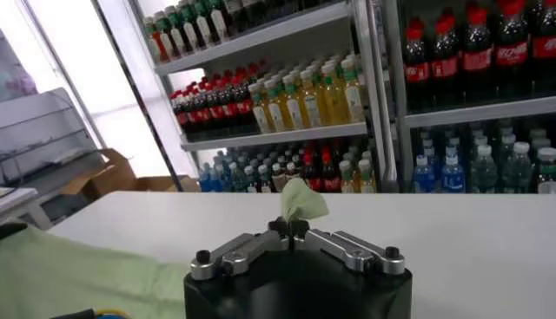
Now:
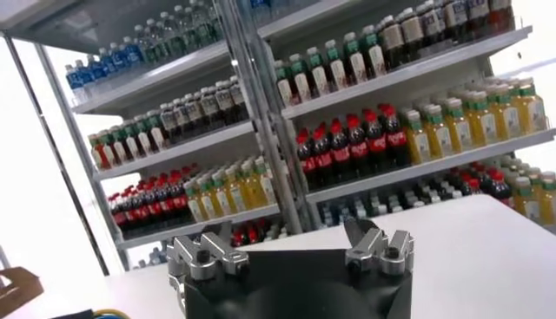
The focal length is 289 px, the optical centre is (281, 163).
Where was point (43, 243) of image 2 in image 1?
[126, 130]
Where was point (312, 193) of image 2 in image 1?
[414, 114]
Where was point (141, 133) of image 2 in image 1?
[199, 18]
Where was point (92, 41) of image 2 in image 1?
out of view
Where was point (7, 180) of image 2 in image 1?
[90, 67]
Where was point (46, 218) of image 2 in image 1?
[126, 107]
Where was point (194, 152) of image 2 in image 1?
[263, 46]
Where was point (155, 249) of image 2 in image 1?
[220, 152]
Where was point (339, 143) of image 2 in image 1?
[478, 42]
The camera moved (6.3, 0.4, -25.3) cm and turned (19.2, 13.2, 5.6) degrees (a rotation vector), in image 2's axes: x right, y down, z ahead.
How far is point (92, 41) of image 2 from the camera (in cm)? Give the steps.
In image 1: out of view, so can't triangulate
Depth ≈ 155.9 cm
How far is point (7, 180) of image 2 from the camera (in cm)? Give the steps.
In image 1: (90, 67)
Lens distortion: small
Without the rotation = (90, 67) rotated by (-19.2, -13.2, -5.6) degrees = (-17, 184)
Shift in x = -17 − 7 = -24 px
Pixels from centre = -17 − 281 = -298 px
Depth = (focal length × move right − pixels from centre × move ahead) / shift = (289 × 6.3 − (-298) × (-25.3)) / (-24) = (1820.7 − 7539.4) / (-24) = -5718.7 / (-24) = 238.3 cm
